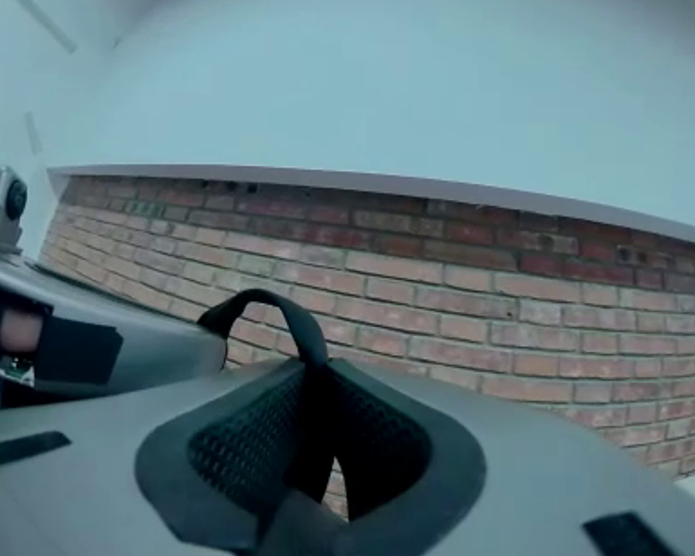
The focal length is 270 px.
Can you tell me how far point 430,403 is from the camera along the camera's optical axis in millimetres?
78

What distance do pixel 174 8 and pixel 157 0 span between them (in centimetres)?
46.3

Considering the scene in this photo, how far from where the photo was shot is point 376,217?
2.256 feet

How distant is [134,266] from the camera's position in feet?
2.53

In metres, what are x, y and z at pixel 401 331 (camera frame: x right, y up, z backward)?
(0.124, -0.123, -0.630)

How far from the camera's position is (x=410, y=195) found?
2.236 feet

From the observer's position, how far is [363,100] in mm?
597

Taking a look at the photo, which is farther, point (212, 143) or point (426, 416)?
point (212, 143)

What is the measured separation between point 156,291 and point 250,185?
0.45 meters

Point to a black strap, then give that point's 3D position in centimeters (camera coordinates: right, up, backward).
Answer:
(307, 333), at (-1.6, -2.2, -11.0)

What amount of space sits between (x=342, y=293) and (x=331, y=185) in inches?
10.57

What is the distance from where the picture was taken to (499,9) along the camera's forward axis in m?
0.60

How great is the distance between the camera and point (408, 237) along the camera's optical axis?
0.67 metres

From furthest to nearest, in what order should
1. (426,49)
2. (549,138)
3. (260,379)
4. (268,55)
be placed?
(268,55) > (426,49) > (549,138) > (260,379)

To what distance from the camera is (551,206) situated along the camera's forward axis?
543mm

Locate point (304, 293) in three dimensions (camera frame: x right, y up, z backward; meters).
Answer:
(-0.107, -0.040, -0.677)

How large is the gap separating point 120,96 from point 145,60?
240 mm

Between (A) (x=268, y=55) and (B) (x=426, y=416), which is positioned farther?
(A) (x=268, y=55)
